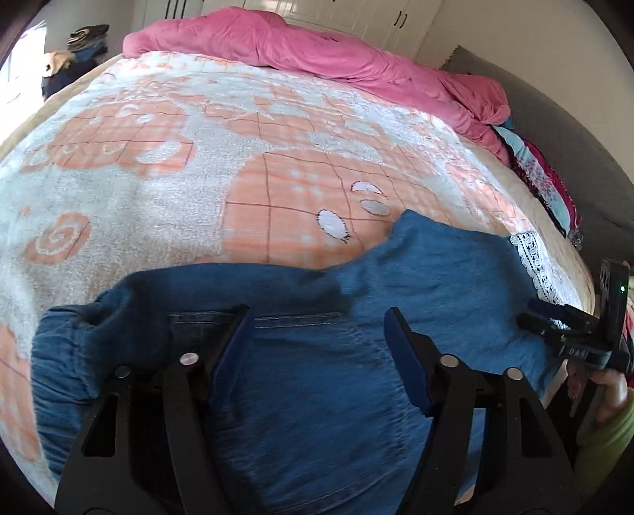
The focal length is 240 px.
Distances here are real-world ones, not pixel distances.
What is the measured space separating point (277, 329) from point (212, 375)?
52 millimetres

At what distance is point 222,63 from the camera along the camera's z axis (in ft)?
1.28

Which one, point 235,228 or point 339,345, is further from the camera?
point 235,228

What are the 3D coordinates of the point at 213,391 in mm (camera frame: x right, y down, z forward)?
(-31, 42, 60)

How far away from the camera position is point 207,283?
110mm

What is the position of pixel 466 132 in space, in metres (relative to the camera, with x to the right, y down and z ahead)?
(0.635, -0.510, 0.796)

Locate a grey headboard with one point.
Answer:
(575, 131)

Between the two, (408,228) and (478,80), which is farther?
(478,80)

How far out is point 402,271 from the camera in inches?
6.70

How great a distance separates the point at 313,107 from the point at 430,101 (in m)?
0.59

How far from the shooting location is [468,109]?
2.658 ft

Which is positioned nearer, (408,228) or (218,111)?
(408,228)

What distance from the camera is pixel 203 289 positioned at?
0.353ft

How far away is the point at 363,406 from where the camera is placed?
10.4 cm

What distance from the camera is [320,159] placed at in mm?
255

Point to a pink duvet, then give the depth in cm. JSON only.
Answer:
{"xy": [317, 48], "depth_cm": 53.0}

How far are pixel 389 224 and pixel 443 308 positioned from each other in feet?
0.32

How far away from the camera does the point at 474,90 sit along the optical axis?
83.8 cm

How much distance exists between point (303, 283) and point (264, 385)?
0.195 ft
